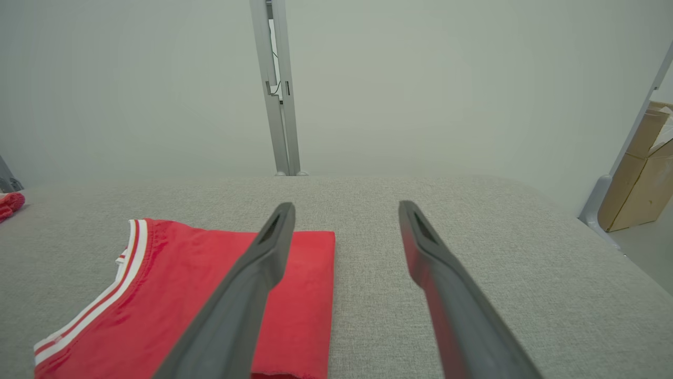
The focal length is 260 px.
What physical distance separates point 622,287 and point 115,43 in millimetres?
1071

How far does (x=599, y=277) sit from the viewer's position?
27.3 centimetres

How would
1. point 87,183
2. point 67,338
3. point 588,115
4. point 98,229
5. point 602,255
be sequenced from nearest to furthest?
point 67,338 < point 602,255 < point 98,229 < point 87,183 < point 588,115

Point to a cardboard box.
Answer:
[638, 178]

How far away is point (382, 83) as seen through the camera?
2.192 feet

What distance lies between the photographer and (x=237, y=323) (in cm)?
6.3

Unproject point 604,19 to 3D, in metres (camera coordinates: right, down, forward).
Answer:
(0.634, -0.402, 0.571)

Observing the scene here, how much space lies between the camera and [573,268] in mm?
282

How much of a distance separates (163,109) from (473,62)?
0.839 meters

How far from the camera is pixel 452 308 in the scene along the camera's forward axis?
6.5 centimetres

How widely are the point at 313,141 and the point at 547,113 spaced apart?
0.643 meters

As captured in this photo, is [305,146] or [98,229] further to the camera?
[305,146]

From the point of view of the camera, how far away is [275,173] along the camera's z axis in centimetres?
80.7

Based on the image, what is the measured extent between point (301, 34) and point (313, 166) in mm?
349

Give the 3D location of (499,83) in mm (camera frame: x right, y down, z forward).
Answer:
(418, -269, 655)

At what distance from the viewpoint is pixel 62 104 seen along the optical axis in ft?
2.373

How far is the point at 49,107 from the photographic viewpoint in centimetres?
72.8

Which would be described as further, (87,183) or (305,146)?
(305,146)
